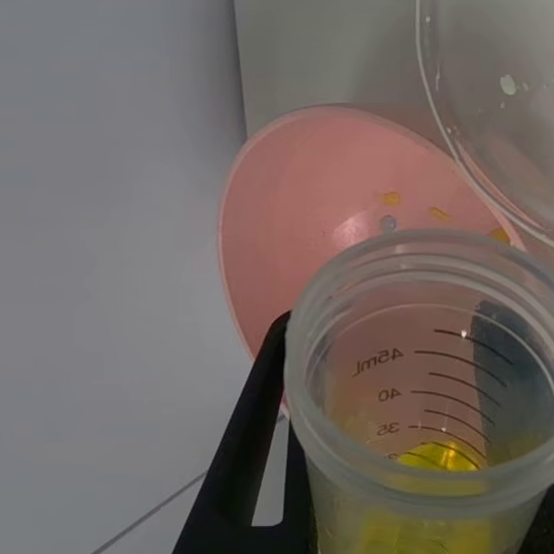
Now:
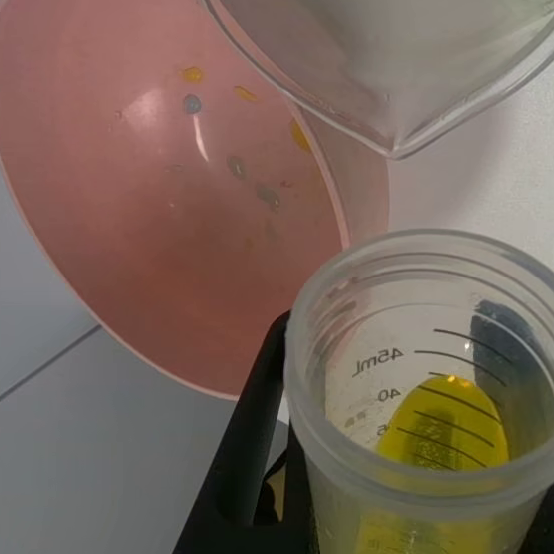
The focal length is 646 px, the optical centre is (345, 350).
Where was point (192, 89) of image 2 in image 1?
[390, 211]
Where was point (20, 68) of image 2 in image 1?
[251, 199]
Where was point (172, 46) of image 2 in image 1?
[377, 175]
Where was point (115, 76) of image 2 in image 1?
[325, 202]
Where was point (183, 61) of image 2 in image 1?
[385, 187]
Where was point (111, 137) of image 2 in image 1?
[316, 253]
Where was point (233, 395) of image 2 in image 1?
hidden
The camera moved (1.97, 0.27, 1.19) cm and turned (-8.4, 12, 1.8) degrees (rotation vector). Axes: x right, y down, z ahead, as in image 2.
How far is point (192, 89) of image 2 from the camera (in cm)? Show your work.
In image 1: (390, 211)
Lens distortion: small
With the camera's turn undone = (390, 211) rotated by (8.4, -12, -1.8) degrees = (247, 107)
Shift in x = 247 - 192 = 55 px
Pixels from centre = 247 - 345 = -98 px
Depth = (focal length * move right - pixels from centre * move ahead) / shift = (646 * 1.97 - (-98) * 1.19) / 55 = (1272.62 - (-116.62)) / 55 = 1389.24 / 55 = 25.3 cm
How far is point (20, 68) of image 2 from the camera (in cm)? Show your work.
In image 1: (251, 199)
Lens distortion: small
With the camera's turn undone = (251, 199) rotated by (8.4, -12, -1.8) degrees = (91, 88)
Shift in x = 91 - 20 = 71 px
Pixels from centre = 91 - 345 = -254 px
Depth = (focal length * move right - pixels from centre * move ahead) / shift = (646 * 1.97 - (-254) * 1.19) / 71 = (1272.62 - (-302.26)) / 71 = 1574.88 / 71 = 22.2 cm
